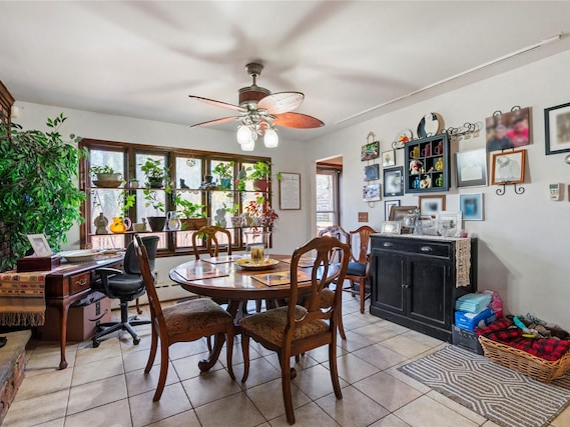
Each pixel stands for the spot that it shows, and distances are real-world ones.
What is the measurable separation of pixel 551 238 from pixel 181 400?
3.08 m

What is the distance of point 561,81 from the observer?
2.44 meters

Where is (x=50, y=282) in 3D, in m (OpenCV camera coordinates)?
(-1.84, 0.54, 2.29)

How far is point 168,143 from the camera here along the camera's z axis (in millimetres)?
3983

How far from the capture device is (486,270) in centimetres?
292

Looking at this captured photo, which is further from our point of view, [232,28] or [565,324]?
[565,324]

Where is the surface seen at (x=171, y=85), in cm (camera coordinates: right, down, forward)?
(-107, -121, 279)

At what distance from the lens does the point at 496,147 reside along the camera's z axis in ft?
9.19

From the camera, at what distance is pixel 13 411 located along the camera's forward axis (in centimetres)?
176

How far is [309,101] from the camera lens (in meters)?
3.26

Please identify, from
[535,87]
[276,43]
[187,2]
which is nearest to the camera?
[187,2]

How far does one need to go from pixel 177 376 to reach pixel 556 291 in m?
3.07

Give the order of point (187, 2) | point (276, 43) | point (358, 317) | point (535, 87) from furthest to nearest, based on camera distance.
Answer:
1. point (358, 317)
2. point (535, 87)
3. point (276, 43)
4. point (187, 2)

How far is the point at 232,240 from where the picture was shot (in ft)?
14.8

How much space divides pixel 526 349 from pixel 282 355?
1.88 meters

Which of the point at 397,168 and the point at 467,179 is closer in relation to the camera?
the point at 467,179

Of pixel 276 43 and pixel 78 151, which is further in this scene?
pixel 78 151

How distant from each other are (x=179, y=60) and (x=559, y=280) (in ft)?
11.6

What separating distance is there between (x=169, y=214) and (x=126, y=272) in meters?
1.33

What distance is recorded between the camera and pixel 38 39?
6.60ft

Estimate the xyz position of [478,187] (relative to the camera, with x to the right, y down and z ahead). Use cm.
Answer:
(189, -25, 296)

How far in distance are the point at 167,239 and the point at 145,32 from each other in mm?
2662

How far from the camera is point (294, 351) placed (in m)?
1.77
